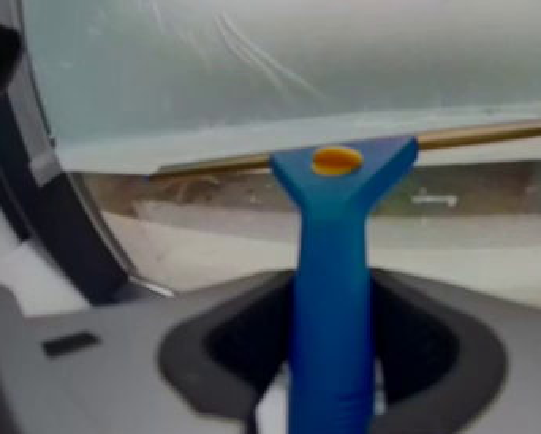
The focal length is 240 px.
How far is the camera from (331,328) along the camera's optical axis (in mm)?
90

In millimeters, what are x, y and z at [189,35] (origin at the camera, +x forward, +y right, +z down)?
(165, -78, -145)

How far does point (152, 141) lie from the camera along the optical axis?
26.3cm

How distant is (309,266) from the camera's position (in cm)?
10.5

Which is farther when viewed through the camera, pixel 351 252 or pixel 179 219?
pixel 179 219

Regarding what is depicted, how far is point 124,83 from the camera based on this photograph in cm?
22.9

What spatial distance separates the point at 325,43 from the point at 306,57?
17 millimetres

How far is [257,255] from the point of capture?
650 millimetres

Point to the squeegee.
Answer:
[329,265]

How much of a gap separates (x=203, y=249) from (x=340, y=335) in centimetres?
65.2

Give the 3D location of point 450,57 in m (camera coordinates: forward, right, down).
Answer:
(0.100, 0.112, -0.098)

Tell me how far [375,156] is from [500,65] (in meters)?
0.114

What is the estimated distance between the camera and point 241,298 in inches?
3.47

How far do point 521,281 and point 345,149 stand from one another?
60.1 cm

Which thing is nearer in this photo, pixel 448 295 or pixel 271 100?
pixel 448 295

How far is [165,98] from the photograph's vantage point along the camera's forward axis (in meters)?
0.218

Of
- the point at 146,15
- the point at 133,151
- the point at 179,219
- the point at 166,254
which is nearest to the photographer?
the point at 146,15

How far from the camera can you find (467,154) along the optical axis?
0.132 meters
